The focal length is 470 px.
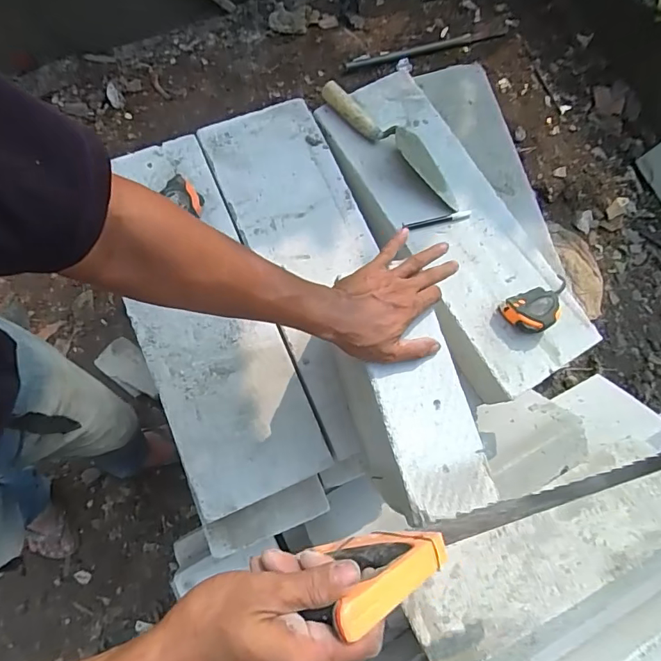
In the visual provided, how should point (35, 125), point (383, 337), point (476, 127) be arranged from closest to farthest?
point (35, 125), point (383, 337), point (476, 127)

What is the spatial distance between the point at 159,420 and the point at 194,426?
574 millimetres

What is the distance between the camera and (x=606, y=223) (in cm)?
145.7

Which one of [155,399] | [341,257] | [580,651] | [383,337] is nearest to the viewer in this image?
[383,337]

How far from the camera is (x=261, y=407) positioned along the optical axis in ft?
2.302

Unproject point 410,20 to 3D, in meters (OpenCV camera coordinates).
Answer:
(0.271, -1.043, 1.595)

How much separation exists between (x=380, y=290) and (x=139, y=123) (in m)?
1.281

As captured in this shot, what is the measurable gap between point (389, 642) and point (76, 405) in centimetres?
85.0

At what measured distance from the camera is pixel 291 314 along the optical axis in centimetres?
45.3

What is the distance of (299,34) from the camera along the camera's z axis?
1.531m

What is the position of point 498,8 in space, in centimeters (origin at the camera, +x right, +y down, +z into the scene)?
(58.0, -111.2, 163.3)

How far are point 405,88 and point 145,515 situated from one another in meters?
1.129

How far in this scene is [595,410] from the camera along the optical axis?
108.0cm

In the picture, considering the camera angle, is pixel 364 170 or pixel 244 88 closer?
pixel 364 170

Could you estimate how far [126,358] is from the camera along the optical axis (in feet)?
3.987

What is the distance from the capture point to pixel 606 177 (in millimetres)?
1506

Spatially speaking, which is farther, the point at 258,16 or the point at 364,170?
the point at 258,16

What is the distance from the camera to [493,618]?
79.7 centimetres

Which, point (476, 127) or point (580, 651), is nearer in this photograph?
point (580, 651)

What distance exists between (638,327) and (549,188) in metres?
0.490

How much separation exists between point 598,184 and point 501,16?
0.679 meters

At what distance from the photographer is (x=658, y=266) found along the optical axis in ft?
4.749

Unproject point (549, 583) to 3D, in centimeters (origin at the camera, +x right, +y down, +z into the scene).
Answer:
(37.6, 43.5, 81.2)
